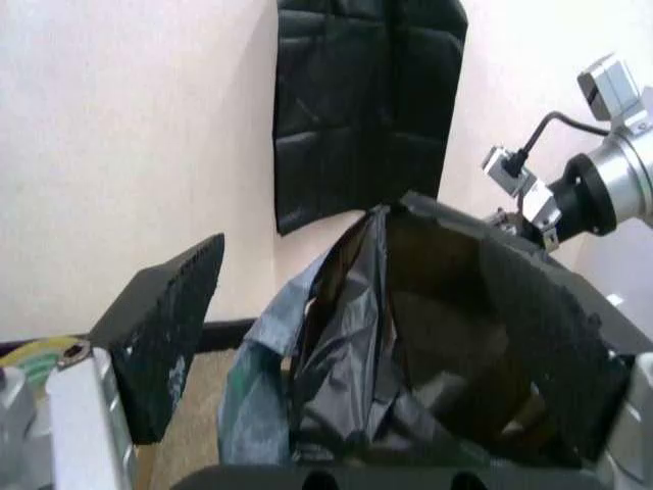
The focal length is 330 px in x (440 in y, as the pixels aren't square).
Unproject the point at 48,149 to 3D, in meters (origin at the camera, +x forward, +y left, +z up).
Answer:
(0.462, 0.397, 0.104)

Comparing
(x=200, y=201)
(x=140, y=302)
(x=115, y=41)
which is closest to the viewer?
(x=140, y=302)

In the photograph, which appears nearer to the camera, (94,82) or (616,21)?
(94,82)

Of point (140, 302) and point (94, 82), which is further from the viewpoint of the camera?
point (94, 82)

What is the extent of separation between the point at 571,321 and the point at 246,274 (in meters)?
0.563

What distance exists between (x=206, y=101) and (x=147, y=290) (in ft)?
1.517

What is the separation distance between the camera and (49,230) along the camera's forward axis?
0.496 m

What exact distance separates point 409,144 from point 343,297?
1.203 feet

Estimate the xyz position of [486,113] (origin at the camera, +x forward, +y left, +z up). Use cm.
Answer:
(62.2, -30.1, 18.8)

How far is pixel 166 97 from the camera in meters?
0.479

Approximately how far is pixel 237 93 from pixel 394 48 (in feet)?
0.806

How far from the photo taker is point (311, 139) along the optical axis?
0.504m

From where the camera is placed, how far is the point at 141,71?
46.1 cm

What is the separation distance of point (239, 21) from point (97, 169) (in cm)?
26.8

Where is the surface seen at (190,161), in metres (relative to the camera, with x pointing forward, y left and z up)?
(0.516, 0.215, 0.100)

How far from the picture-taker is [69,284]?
530 mm

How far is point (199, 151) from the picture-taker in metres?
0.515

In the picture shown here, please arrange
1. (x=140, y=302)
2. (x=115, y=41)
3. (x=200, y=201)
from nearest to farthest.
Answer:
1. (x=140, y=302)
2. (x=115, y=41)
3. (x=200, y=201)

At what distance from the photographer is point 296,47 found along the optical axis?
445 mm

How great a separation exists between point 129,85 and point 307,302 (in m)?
0.400

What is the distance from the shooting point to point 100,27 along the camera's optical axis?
1.420ft

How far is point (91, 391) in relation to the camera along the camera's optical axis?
0.208 ft

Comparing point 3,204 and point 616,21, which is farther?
point 616,21
